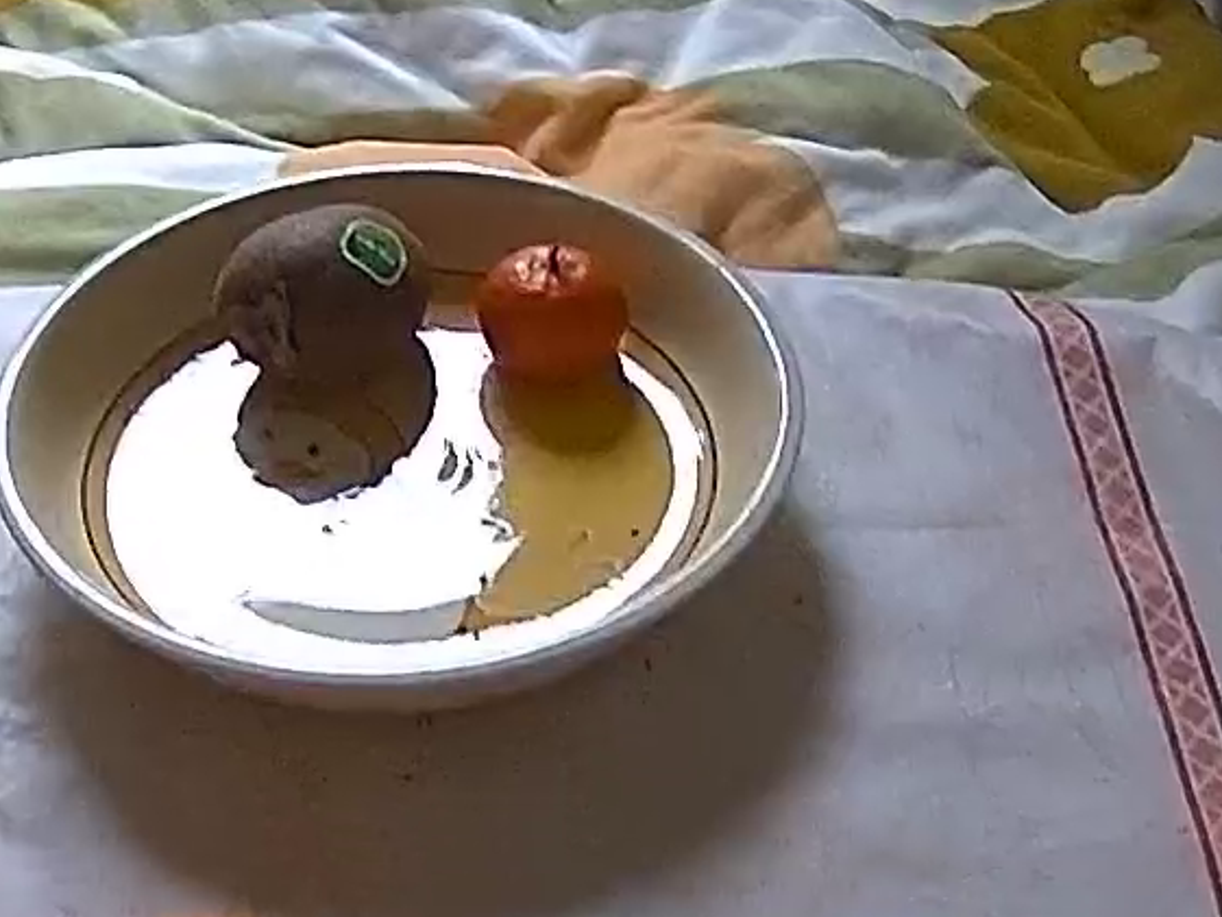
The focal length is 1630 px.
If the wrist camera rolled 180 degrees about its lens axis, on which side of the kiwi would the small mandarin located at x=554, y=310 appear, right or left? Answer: left
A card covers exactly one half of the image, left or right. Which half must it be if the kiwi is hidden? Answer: left
